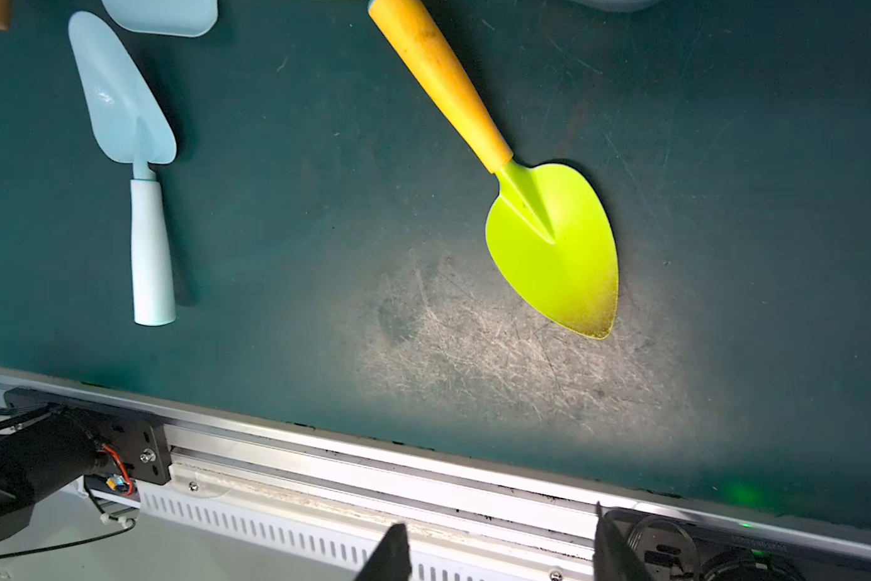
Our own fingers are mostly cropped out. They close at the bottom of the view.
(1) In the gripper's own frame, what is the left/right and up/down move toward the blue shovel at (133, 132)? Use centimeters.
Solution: 26.5 cm to the left, 6.1 cm up.
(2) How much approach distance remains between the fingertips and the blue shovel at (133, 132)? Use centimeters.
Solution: Approx. 26.3 cm.
